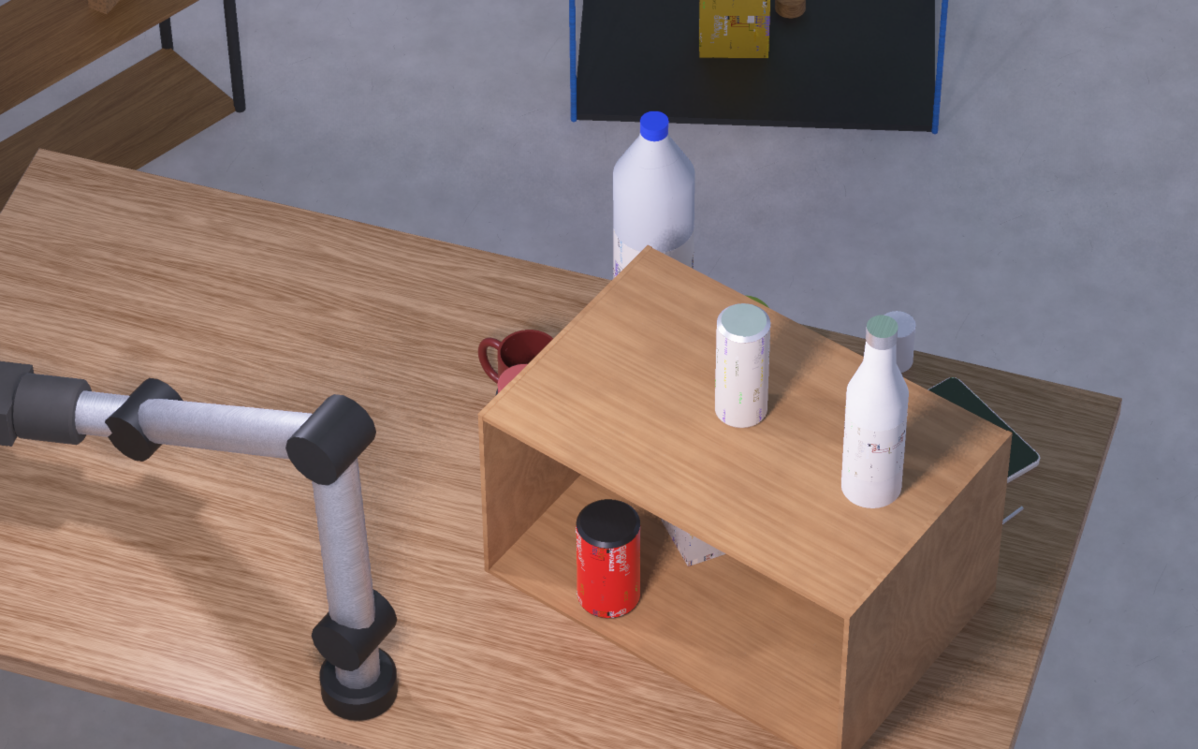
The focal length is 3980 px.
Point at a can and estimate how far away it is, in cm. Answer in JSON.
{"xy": [742, 365], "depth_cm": 393.8}
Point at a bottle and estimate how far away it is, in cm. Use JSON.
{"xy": [875, 421], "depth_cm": 384.4}
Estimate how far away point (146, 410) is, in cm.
411.6
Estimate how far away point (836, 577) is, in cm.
388.0
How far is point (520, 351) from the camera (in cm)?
433.3
